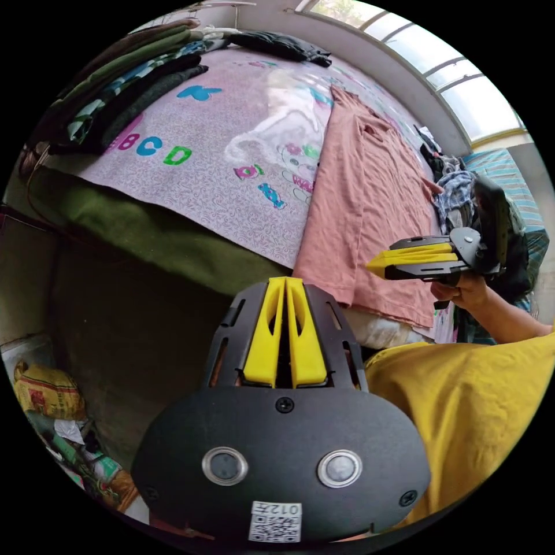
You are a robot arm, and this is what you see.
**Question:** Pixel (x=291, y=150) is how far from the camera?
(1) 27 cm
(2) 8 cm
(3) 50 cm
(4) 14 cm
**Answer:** (1) 27 cm

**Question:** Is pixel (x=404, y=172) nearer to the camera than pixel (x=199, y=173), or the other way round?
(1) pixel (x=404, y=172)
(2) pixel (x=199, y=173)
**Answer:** (2) pixel (x=199, y=173)

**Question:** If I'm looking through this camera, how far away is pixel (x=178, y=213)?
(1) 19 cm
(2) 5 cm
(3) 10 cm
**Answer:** (1) 19 cm

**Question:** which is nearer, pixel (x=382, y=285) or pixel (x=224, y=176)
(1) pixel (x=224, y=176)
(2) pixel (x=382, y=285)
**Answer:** (1) pixel (x=224, y=176)

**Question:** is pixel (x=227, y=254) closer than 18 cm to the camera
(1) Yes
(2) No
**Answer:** (2) No

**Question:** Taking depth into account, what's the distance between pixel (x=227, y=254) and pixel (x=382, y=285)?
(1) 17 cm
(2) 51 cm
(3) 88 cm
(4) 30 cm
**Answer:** (4) 30 cm

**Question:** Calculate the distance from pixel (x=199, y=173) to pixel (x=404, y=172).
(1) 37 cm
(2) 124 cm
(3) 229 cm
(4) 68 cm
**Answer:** (4) 68 cm

